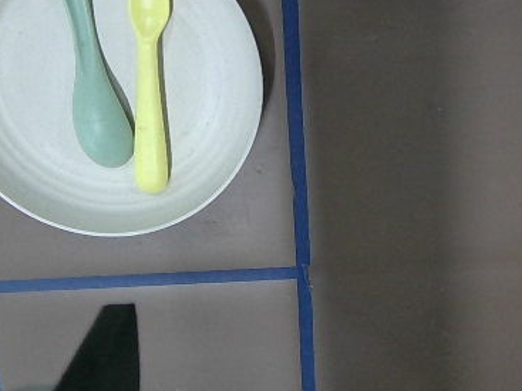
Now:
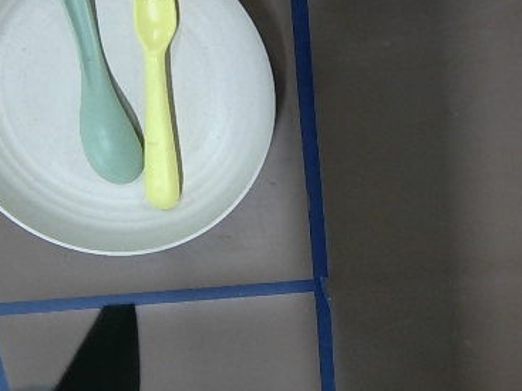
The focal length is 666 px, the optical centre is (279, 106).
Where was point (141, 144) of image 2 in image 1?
[132, 128]
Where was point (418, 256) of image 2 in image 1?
[399, 247]
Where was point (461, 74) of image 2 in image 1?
[445, 70]
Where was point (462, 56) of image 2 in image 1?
[447, 52]
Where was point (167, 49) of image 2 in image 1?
[159, 36]
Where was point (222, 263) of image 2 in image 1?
[208, 248]
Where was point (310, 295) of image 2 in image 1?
[293, 282]
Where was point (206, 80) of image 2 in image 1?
[197, 68]
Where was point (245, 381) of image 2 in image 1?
[227, 365]
